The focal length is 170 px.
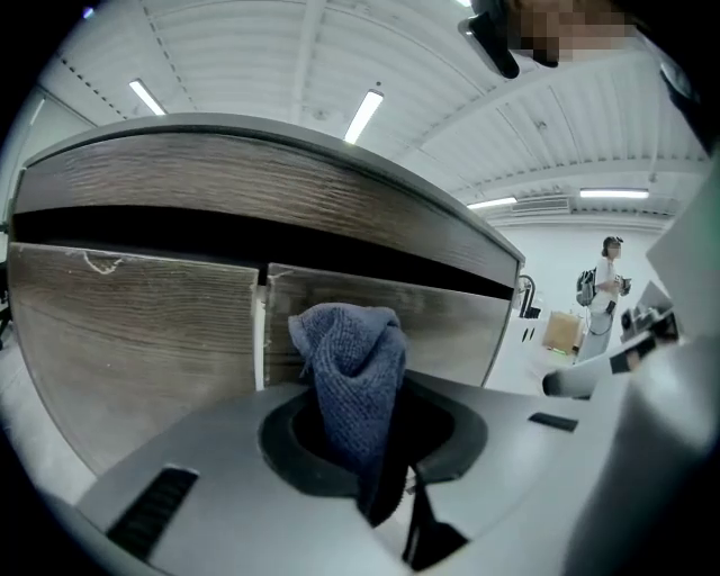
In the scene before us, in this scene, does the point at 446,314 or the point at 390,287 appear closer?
the point at 390,287

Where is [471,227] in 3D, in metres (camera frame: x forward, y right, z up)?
(0.158, 0.116, 0.064)

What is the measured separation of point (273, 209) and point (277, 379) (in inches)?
4.72

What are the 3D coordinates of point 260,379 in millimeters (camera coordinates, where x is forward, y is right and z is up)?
(106, -77, -69)

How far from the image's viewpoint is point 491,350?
250 millimetres

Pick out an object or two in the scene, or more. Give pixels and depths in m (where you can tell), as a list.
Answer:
- thick wood-edged countertop [260,180]: 0.082 m
- person [608,287]

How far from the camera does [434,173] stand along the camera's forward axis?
115.79 inches

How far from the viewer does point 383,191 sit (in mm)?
114

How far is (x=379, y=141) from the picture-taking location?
2340 millimetres

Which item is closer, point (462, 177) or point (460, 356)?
point (460, 356)

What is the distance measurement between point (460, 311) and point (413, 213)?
12.7 centimetres

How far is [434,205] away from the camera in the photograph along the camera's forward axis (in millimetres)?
134

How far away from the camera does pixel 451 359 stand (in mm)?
195

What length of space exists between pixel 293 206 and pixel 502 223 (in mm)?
5023

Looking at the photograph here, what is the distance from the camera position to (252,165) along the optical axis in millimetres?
78

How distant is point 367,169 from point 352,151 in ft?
0.05

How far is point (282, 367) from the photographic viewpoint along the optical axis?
0.368 feet

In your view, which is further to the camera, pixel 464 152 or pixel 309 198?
pixel 464 152
